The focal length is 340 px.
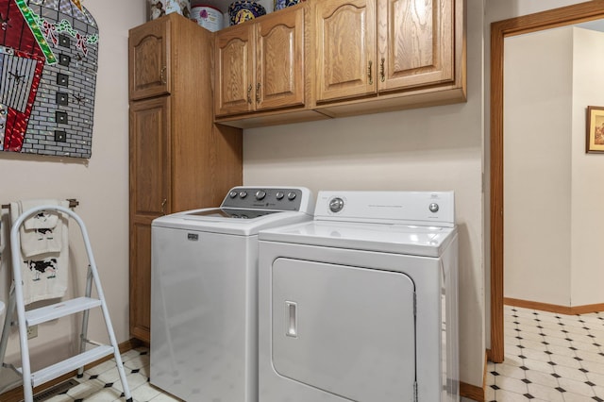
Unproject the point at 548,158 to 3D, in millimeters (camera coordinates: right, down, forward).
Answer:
(2282, -397, 3107)

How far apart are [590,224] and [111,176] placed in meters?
4.02

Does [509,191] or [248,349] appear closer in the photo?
[248,349]

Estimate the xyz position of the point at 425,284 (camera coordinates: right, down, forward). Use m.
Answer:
(0.41, 0.28, 1.12)

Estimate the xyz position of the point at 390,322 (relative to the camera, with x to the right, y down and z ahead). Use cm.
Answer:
(31, 43, 119)

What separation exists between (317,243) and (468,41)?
140 cm

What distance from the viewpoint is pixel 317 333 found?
1342mm

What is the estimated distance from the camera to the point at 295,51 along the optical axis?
77.0 inches

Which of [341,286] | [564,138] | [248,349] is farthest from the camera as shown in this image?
[564,138]

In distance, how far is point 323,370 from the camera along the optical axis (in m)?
1.34

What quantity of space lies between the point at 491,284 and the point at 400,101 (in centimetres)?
135

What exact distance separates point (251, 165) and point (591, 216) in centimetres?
312

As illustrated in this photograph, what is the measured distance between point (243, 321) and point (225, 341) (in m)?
0.16

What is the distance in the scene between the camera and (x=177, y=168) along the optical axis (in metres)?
2.06

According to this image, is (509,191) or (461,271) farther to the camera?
(509,191)

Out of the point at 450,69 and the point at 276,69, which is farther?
the point at 276,69

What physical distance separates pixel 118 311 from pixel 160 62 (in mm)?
1653

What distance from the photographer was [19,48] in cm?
173

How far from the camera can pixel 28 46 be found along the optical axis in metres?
1.76

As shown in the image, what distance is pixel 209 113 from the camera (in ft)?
7.49

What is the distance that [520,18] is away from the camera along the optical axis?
201cm

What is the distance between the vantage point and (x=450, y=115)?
1.86m

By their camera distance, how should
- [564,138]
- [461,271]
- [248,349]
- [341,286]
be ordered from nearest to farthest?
[341,286] < [248,349] < [461,271] < [564,138]
